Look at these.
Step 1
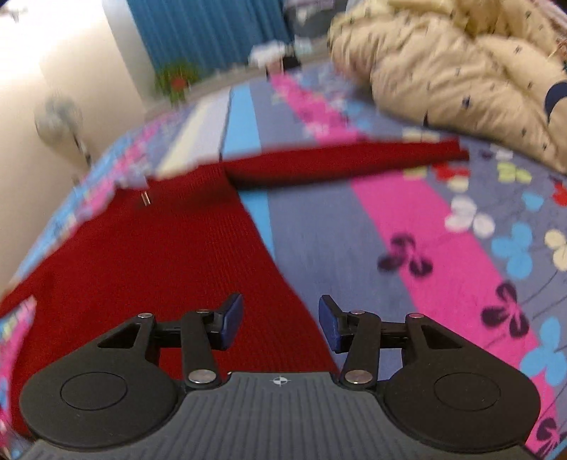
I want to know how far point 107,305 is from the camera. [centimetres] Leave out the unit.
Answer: 30.7
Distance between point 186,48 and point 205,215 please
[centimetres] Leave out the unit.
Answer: 251.5
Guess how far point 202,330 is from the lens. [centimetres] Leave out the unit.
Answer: 7.9
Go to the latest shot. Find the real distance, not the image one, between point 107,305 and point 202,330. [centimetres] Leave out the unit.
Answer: 32.6
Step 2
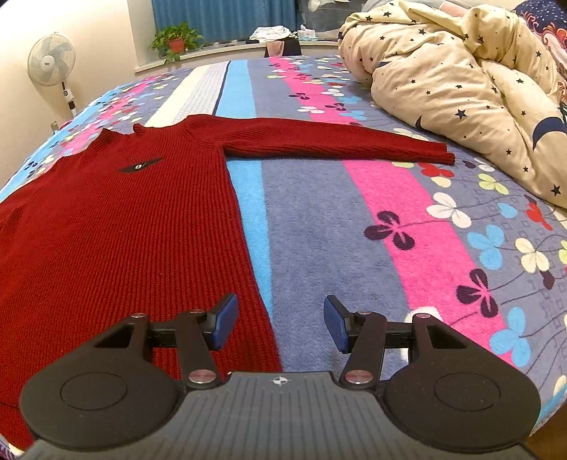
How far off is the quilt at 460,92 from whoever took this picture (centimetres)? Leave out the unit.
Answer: 40.5
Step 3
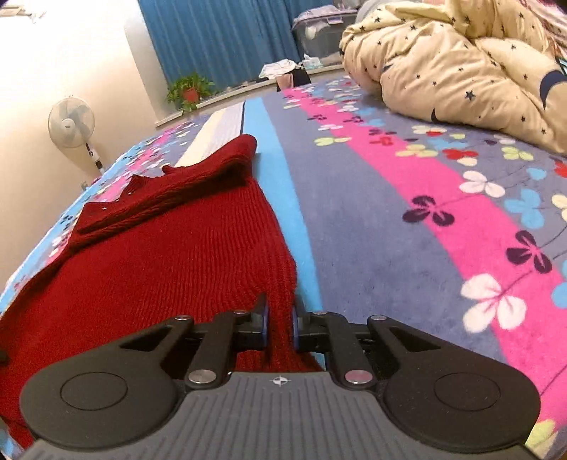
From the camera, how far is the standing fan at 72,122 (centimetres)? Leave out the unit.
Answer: 143.4
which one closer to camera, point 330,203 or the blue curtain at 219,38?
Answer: point 330,203
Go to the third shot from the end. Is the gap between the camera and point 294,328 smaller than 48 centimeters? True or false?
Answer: True.
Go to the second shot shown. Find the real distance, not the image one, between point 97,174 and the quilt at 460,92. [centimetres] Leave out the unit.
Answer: 73.6
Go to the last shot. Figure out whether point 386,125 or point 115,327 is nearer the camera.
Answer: point 115,327
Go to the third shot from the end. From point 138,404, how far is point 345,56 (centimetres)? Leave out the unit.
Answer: 75.9
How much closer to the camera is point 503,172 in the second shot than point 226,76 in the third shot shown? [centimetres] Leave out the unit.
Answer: 190.3
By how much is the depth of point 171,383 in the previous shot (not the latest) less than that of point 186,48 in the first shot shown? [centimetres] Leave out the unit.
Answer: 196.4
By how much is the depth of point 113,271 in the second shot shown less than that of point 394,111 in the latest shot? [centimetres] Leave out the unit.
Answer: 38.9
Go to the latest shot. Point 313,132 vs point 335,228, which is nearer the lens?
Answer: point 335,228
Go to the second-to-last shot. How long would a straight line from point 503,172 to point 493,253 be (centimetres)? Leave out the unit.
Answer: 28.1
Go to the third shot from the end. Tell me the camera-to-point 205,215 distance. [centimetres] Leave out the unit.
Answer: 39.6
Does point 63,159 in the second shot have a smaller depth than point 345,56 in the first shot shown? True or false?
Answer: True.
